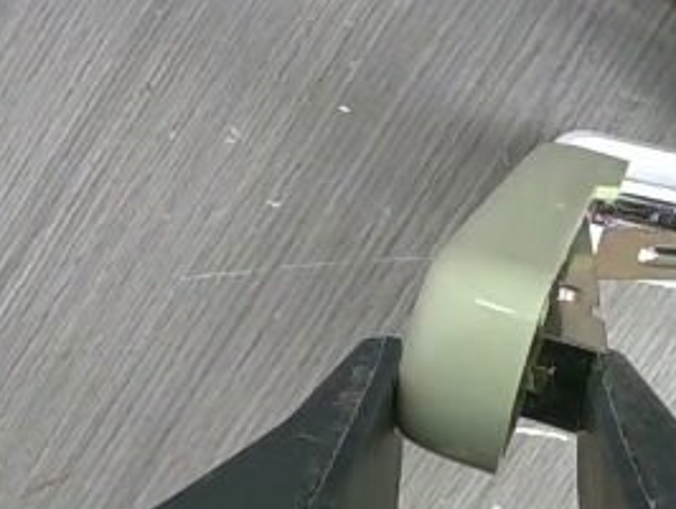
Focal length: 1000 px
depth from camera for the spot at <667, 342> Approximately 28.9 centimetres
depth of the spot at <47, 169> Approximately 30.8 centimetres
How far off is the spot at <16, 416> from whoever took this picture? Approximately 31.5 centimetres
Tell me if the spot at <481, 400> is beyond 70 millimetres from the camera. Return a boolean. True
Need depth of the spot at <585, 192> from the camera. Approximately 16.8 centimetres
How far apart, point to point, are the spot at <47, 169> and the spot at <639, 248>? Approximately 18.7 centimetres
